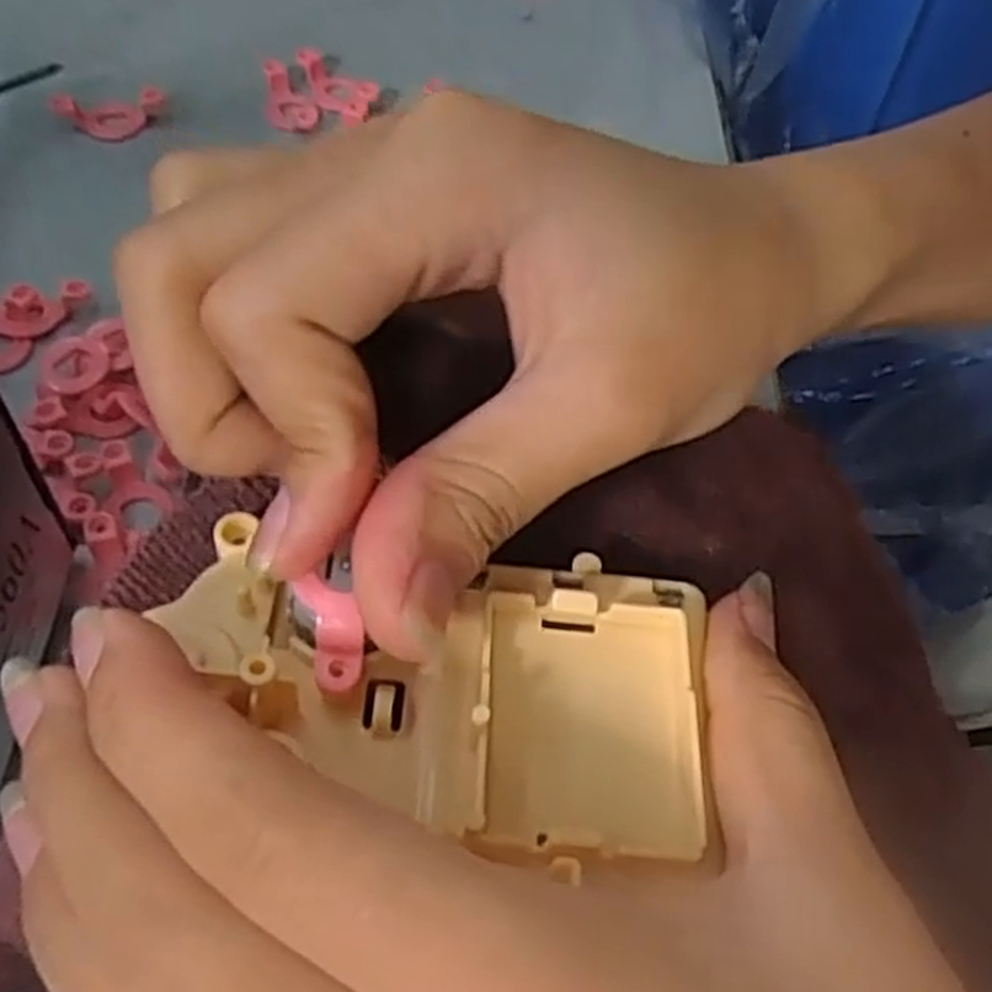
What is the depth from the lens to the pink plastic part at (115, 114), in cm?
32.3
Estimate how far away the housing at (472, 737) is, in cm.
15.2
